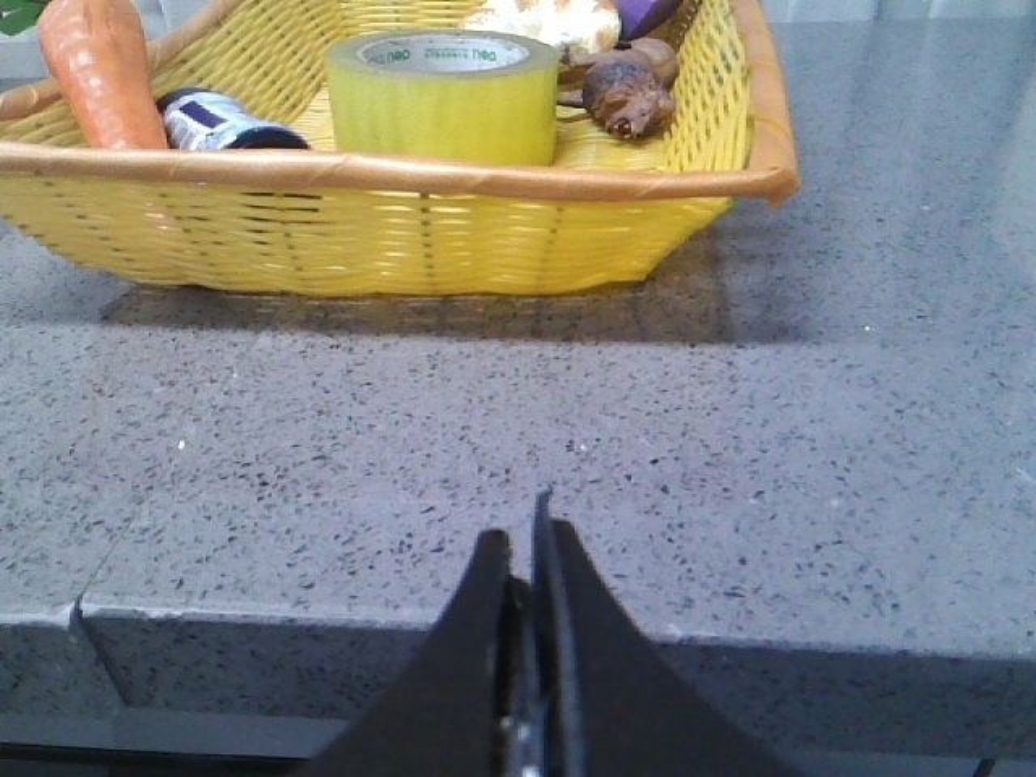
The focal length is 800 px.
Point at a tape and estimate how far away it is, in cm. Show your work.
Location: (445, 96)
Edge pixels: (329, 90), (555, 100)
Span in the image = √((555 - 329)² + (100 - 90)²) = 226 px
Real span ≈ 10.4 cm
Depth = focal length × real span / span in the image = 800 × 10.4 / 226 = 36.8 cm
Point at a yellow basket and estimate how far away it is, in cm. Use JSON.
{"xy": [405, 227], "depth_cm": 25.2}
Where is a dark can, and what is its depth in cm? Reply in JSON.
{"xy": [220, 118], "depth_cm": 30.9}
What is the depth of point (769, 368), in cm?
25.2
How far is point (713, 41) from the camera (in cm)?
38.9
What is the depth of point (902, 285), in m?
0.293
